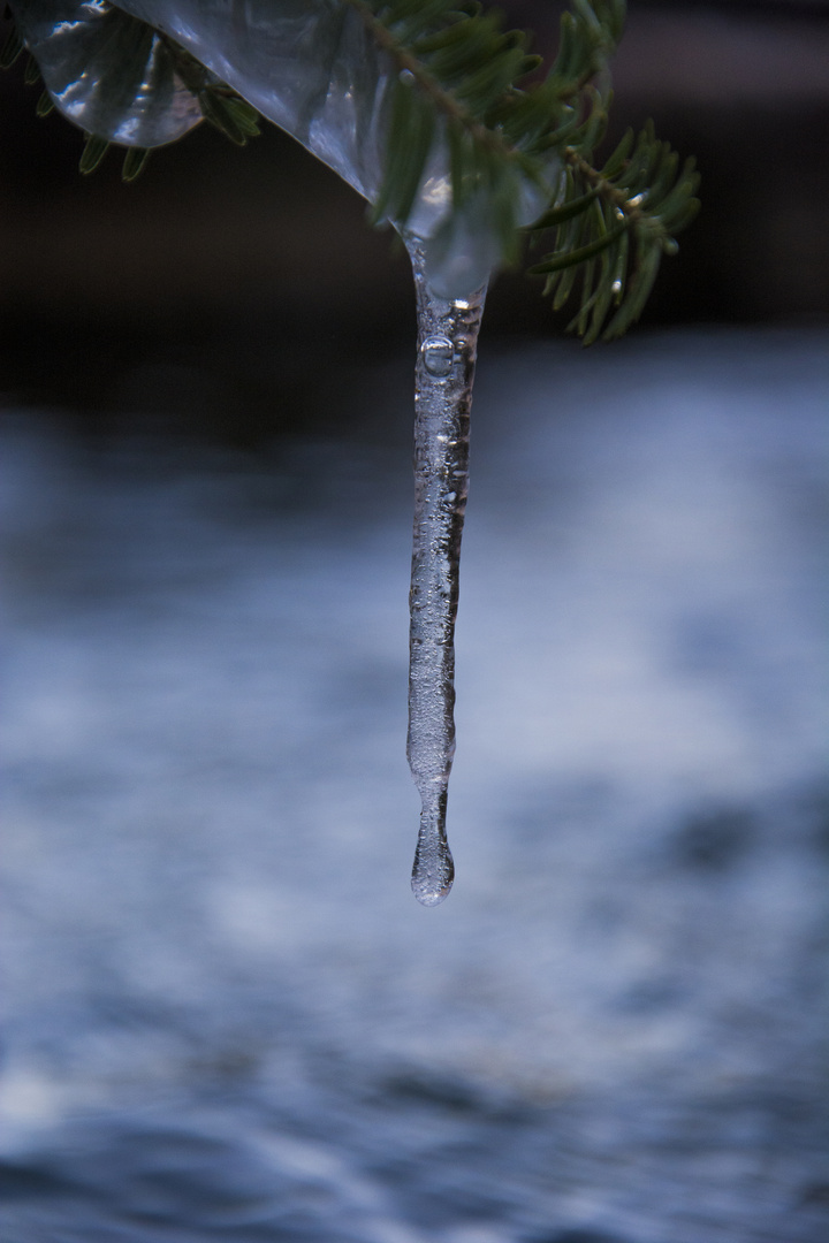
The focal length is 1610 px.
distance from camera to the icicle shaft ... 25.2 cm
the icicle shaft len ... 10.2 cm
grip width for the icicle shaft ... 0.7 cm
